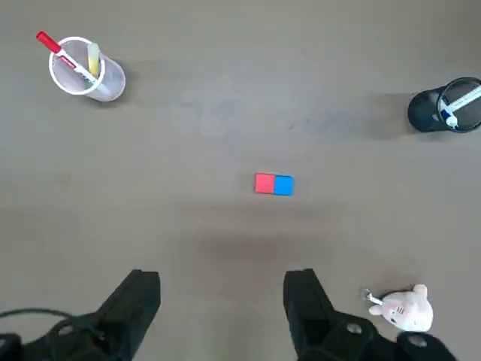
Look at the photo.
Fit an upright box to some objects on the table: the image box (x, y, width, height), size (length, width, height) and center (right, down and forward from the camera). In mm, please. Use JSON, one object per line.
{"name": "pink plush toy keychain", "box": [362, 284, 72, 48], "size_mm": [129, 64, 67], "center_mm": [322, 255, 577]}

